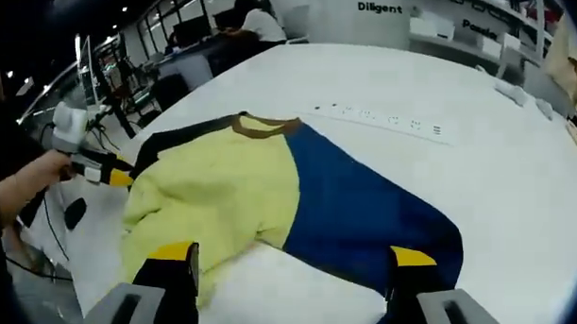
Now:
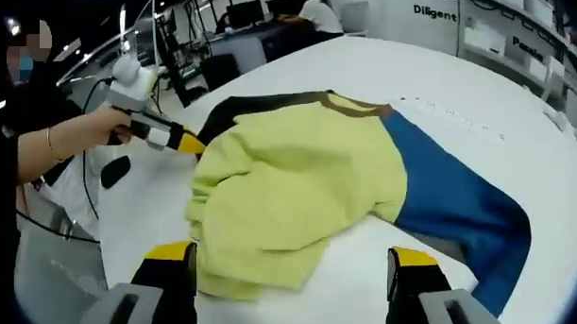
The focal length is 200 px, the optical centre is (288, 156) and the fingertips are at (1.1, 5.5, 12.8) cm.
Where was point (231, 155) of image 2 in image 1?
[147, 194]
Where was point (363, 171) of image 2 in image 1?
[256, 198]
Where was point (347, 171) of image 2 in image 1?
[241, 199]
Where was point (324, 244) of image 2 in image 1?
[214, 273]
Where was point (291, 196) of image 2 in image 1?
[192, 228]
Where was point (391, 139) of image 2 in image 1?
[292, 158]
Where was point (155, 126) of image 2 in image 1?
[89, 165]
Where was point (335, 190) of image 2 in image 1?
[228, 220]
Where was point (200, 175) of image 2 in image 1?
[126, 214]
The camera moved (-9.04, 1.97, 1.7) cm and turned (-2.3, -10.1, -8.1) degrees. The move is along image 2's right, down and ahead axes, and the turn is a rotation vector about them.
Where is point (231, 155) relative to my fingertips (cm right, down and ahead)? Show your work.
Same point in image 1: (147, 194)
Lens distortion: too large to triangulate
Depth by eye ~ 24.5 cm
Right of the camera ~ -7.2 cm
Down from the camera ~ -0.1 cm
From the fingertips = (right, down, depth) - fingertips = (-7.2, -0.1, 24.5) - (1.1, 5.5, 12.8) = (-8.3, -5.6, 11.7) cm
Between the fingers? no
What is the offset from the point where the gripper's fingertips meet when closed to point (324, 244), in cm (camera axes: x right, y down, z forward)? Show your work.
Same point in image 1: (214, 273)
Lens distortion: too large to triangulate
Depth by eye ~ 17.3 cm
Right of the camera ~ 3.3 cm
Down from the camera ~ 8.2 cm
From the fingertips = (right, down, depth) - fingertips = (3.3, 8.2, 17.3) - (1.1, 5.5, 12.8) = (2.2, 2.7, 4.5) cm
Between the fingers? no
